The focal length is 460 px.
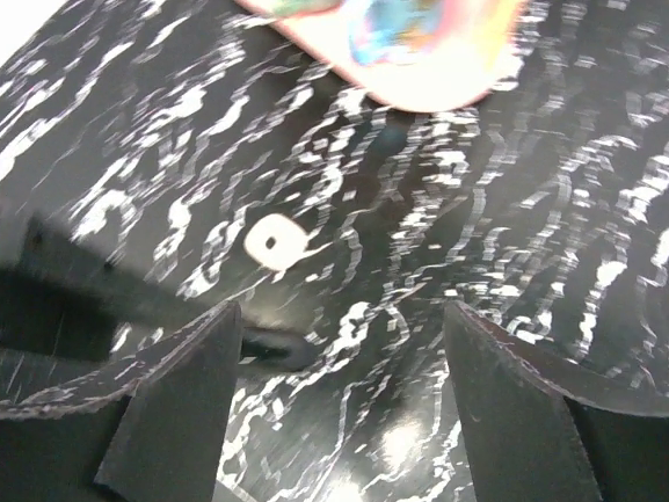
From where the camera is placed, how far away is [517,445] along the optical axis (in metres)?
0.086

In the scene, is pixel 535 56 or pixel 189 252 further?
pixel 535 56

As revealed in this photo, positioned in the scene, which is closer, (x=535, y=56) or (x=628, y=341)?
(x=628, y=341)

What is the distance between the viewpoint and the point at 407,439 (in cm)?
40.1

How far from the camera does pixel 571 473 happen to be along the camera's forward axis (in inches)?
2.55

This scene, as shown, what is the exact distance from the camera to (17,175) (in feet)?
1.679

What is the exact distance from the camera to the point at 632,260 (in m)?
0.433

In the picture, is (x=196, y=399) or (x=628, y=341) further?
(x=628, y=341)

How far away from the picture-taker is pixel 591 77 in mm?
496

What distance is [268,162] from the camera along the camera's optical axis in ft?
1.618

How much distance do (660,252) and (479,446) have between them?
1.416 feet

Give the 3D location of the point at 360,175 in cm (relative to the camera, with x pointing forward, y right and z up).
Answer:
(48.1, 2.7, 8.0)

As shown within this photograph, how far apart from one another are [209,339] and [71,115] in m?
0.528

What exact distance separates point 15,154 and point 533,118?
1.909 ft

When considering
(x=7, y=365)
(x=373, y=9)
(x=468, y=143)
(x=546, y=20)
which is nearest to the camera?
(x=7, y=365)

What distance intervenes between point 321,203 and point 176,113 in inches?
8.03

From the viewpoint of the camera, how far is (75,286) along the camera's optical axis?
18.0 cm

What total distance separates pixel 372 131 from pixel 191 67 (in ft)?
0.759

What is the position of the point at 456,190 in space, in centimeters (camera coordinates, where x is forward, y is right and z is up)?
(46.8, 12.6, 6.2)

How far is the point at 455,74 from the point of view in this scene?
476 mm

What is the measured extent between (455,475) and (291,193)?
31.1cm

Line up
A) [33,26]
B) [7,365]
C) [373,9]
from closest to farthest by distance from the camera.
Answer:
1. [7,365]
2. [373,9]
3. [33,26]

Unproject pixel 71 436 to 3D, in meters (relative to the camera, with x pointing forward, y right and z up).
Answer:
(0.060, -0.035, -0.024)
